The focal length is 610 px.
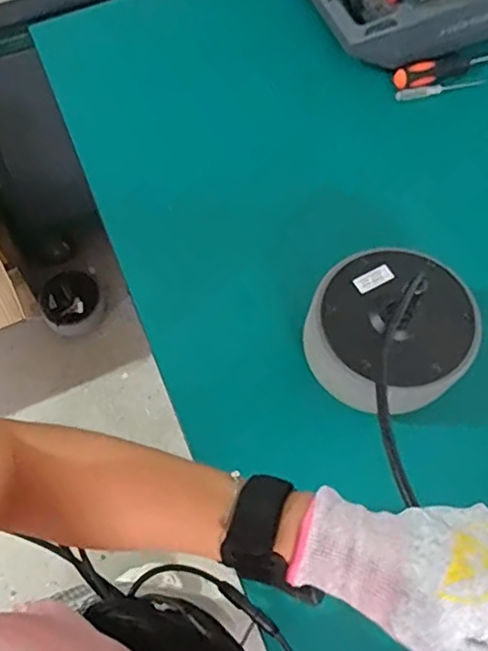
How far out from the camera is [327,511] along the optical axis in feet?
1.020

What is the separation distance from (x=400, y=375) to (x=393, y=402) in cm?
2.7

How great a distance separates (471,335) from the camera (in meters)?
0.559

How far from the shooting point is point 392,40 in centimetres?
76.6

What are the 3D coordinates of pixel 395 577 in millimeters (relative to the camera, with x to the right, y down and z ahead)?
(69, 120, 287)

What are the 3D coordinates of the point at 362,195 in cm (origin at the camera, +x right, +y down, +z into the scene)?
(14.1, -15.7, 80.3)

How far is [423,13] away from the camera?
2.465ft

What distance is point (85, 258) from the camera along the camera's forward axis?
1.450 metres

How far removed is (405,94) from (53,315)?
839 mm

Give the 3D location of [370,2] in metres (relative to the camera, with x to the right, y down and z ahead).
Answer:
(0.146, -0.392, 0.810)

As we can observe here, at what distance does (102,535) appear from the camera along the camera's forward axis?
325mm

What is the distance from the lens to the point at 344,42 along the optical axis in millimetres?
784

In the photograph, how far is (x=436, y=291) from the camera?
57.2 cm

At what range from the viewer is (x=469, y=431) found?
1.987 ft
